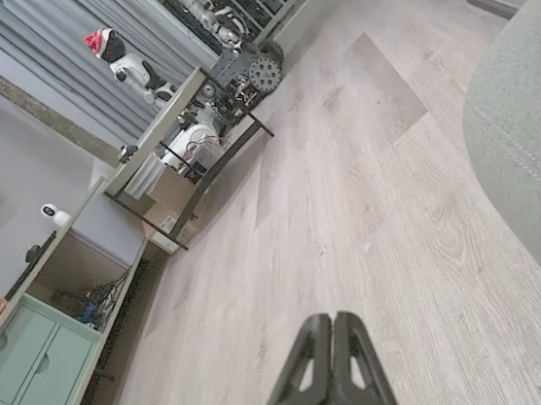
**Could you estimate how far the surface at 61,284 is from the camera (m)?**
2.494 meters

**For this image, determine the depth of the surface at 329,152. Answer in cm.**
172.6 centimeters

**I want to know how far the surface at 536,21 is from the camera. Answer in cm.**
40.0 centimeters

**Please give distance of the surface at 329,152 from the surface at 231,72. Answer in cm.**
192.0 centimeters

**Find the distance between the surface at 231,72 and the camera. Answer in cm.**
345.2 centimeters

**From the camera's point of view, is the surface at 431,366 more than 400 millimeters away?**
Yep

